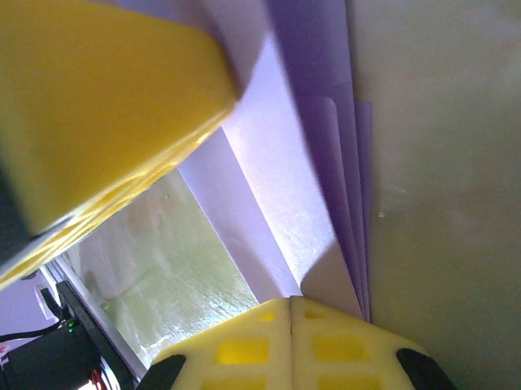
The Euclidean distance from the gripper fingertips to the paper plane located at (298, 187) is 4 centimeters.
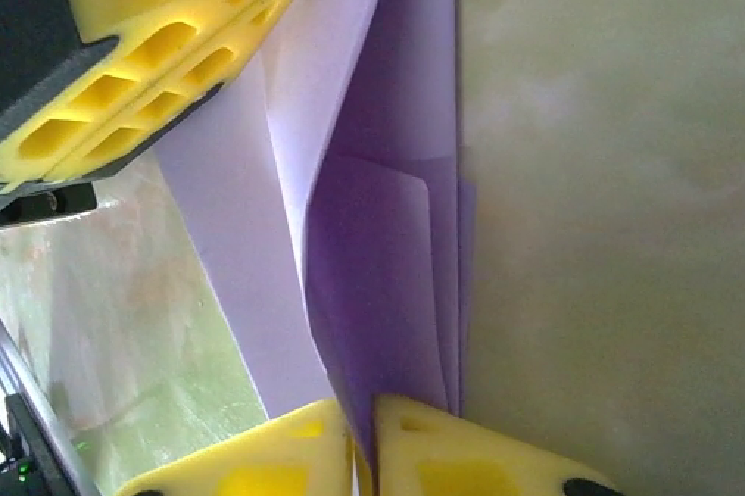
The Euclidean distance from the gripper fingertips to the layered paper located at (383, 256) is 3 centimeters.
